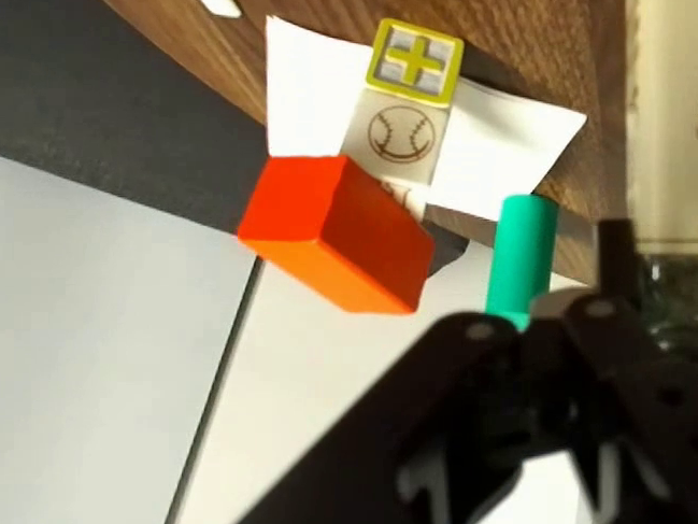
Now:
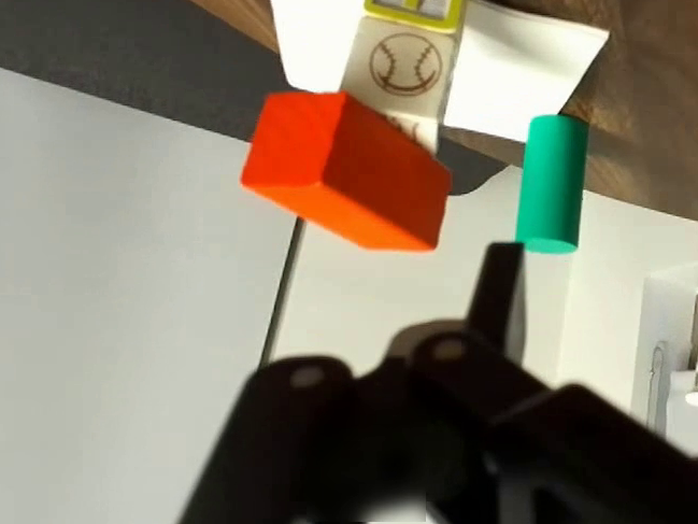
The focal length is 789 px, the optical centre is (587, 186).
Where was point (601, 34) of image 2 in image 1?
[579, 118]
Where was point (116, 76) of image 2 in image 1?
[67, 152]
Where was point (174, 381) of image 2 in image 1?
[94, 474]
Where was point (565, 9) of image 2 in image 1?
[547, 92]
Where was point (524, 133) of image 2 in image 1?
[496, 212]
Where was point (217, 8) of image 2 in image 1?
[213, 78]
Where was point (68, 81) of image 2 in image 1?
[16, 154]
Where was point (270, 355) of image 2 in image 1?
[200, 448]
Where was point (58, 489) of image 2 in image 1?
out of view
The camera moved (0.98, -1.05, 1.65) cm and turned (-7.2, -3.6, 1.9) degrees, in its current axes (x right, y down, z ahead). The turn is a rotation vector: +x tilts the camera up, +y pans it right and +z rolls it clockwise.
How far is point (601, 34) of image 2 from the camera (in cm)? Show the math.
In image 1: (579, 118)
Lens distortion: small
Without the rotation = (579, 118) rotated by (7.2, 3.6, -1.9) degrees = (625, 16)
Disparity in x = 625 − 601 = 24 px
Pixels from centre = 625 − 587 = 38 px
Depth = (focal length × move right − pixels from centre × move ahead) ÷ disparity = (789 × 0.98 − 38 × 1.65) ÷ 24 = (773.22 − 62.7) ÷ 24 = 710.52 ÷ 24 = 29.6 cm
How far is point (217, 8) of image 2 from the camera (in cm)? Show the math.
In image 1: (213, 78)
Lens distortion: small
Without the rotation = (213, 78) rotated by (7.2, 3.6, -1.9) degrees = (259, -9)
Disparity in x = 259 − 217 = 42 px
Pixels from centre = 259 − 587 = -328 px
Depth = (focal length × move right − pixels from centre × move ahead) ÷ disparity = (789 × 0.98 − (-328) × 1.65) ÷ 42 = (773.22 − (-541.2)) ÷ 42 = 1314.42 ÷ 42 = 31.3 cm
